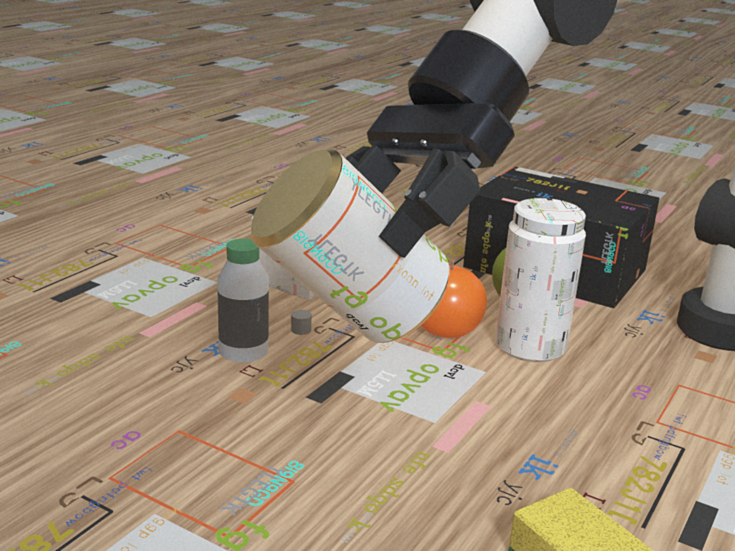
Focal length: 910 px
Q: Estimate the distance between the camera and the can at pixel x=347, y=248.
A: 52.1 cm
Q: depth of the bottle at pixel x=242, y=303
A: 83.1 cm
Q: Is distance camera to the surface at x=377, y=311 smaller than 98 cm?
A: yes
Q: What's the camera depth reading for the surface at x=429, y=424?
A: 77.7 cm
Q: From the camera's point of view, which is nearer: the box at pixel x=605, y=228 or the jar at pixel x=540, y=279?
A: the jar
